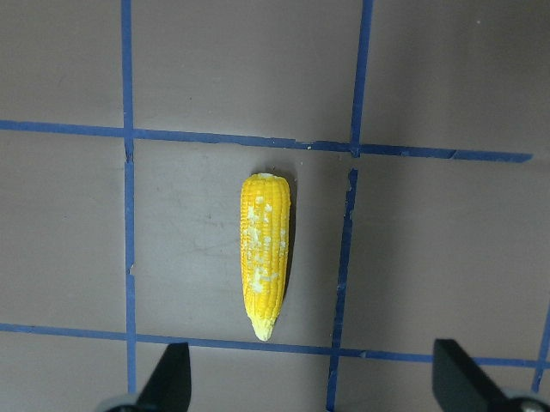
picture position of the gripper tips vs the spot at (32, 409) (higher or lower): Higher.
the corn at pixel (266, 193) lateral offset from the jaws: 0.026 meters to the left.
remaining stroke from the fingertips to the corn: 0.276 meters.
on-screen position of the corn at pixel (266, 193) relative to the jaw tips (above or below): Above.
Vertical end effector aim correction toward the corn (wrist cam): Up.
